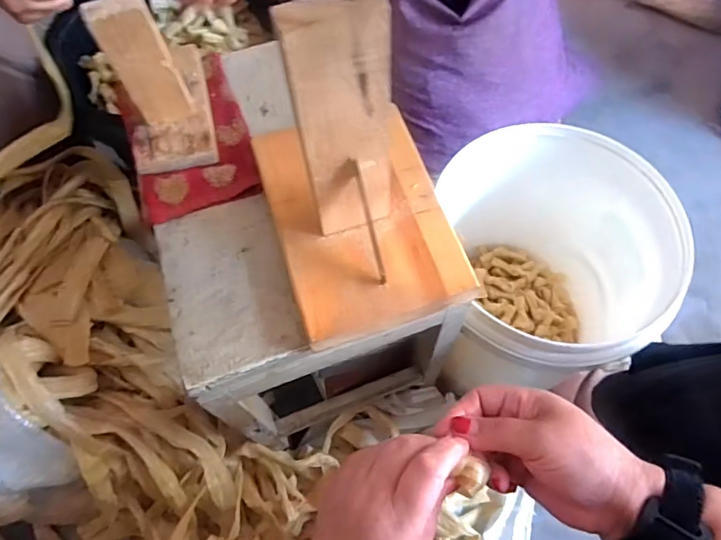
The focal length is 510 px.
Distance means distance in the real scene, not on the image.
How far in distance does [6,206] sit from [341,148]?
61.0 cm

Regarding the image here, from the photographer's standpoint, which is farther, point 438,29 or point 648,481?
point 438,29

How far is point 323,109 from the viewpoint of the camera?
12.15 inches

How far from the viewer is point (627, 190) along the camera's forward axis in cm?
63.1

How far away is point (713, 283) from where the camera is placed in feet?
3.125

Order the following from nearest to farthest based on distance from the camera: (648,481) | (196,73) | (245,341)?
(648,481), (245,341), (196,73)

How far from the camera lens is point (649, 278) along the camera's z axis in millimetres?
660

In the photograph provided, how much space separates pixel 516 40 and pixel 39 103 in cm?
72.0

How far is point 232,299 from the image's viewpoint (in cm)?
43.3

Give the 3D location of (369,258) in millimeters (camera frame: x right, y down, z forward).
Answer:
(8, -9, 414)

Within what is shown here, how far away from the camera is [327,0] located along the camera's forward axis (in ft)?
0.868

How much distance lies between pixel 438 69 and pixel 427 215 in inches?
20.11

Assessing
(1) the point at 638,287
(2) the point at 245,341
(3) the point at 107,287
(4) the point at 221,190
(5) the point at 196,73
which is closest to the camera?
(2) the point at 245,341

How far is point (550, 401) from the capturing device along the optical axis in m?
0.326

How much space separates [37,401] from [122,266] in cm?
19.0

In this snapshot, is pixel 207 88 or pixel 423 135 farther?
pixel 423 135

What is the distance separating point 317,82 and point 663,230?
0.498 meters

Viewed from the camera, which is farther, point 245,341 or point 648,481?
point 245,341

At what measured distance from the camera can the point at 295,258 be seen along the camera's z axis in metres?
0.418

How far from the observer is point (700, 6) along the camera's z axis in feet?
3.747

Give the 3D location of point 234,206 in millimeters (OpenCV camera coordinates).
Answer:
(-115, -57, 476)

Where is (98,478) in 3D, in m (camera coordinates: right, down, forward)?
(-0.281, 0.225, 0.553)

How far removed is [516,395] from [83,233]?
1.992 feet
